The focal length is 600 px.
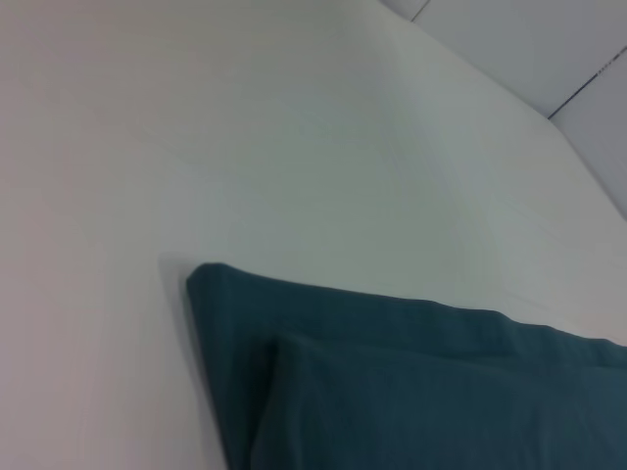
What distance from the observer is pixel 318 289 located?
323 mm

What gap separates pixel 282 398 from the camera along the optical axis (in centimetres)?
25.1

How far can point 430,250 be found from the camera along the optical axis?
0.45m

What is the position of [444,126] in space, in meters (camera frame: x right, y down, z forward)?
(0.155, -0.127, 0.678)

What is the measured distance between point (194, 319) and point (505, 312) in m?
0.28

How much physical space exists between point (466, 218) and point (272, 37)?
235 mm

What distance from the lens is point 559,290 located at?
563 mm

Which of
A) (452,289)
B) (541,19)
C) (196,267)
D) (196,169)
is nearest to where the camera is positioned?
(196,267)

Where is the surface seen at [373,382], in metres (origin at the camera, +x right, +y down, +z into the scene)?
(0.033, 0.071, 0.298)

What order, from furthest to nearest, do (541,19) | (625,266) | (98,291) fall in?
(541,19), (625,266), (98,291)

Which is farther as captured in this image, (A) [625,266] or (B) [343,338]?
(A) [625,266]

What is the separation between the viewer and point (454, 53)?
38.12 inches

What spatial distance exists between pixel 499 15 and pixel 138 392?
35.38 inches

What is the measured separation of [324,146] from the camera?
1.481ft

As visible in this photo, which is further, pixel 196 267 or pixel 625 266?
pixel 625 266

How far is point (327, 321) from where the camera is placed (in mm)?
309

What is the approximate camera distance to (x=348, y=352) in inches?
11.85

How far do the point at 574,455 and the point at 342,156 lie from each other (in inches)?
10.14

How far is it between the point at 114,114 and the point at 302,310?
0.475ft

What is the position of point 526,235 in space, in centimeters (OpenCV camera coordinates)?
(22.2, -0.4, 60.9)

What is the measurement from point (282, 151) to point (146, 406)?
226 mm

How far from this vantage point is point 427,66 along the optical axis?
806mm

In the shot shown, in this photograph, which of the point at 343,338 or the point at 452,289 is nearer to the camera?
the point at 343,338
